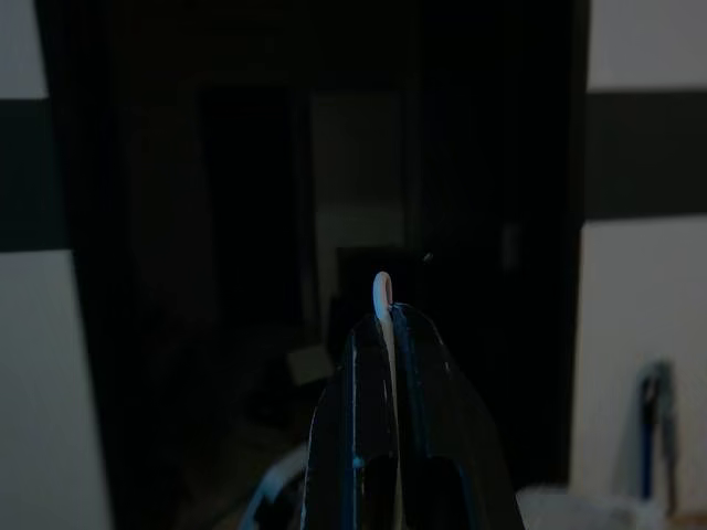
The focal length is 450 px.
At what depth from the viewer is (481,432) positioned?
7.3 cm

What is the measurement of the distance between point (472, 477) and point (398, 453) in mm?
11

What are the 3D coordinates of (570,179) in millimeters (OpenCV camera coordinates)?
(403, -148, 833)

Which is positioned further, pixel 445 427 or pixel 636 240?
pixel 636 240

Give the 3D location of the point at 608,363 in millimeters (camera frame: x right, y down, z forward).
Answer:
(508, 209, 892)

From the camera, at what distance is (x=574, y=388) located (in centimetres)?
87.2

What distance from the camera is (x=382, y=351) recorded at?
3.42 inches

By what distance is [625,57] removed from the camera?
818 millimetres

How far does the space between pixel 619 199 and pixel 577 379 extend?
36.0cm

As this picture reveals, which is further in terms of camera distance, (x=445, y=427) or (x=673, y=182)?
(x=673, y=182)

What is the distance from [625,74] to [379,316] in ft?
3.078

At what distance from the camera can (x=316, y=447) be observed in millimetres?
82

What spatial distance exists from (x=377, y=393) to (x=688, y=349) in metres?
1.102

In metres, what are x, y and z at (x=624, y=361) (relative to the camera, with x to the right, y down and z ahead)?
(0.545, 0.206, 0.900)

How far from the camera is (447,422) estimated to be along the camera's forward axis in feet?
0.231

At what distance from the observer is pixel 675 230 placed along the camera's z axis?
2.890 feet

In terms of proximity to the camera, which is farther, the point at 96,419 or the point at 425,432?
the point at 96,419

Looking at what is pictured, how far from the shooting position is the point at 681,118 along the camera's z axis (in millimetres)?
868

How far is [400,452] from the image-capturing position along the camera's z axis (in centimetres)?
6.8

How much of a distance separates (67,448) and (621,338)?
41.59 inches
